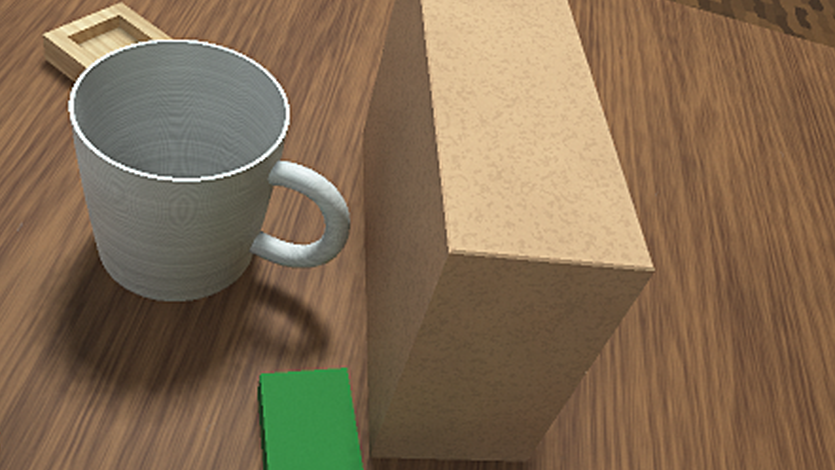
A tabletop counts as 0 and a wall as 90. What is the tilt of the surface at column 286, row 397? 0°
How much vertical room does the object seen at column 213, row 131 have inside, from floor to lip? 78 mm
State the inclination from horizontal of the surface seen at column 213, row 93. 86°
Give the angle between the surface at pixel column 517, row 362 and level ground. 90°
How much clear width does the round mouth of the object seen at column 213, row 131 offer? 76 mm
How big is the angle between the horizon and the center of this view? 48°
